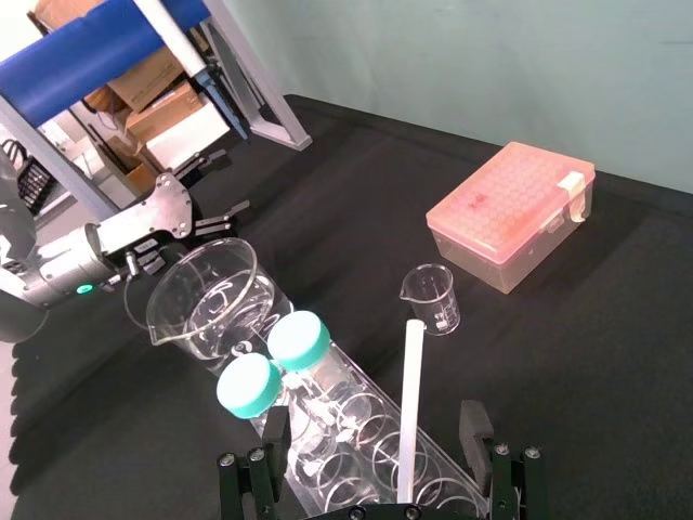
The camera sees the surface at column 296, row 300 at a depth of 44.3 centimetres.
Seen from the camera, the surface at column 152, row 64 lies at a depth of 160.7 centimetres.
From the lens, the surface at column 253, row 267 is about 30.4 centimetres away.
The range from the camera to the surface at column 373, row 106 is 116.9 centimetres.
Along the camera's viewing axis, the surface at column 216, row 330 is 29.4 centimetres out.
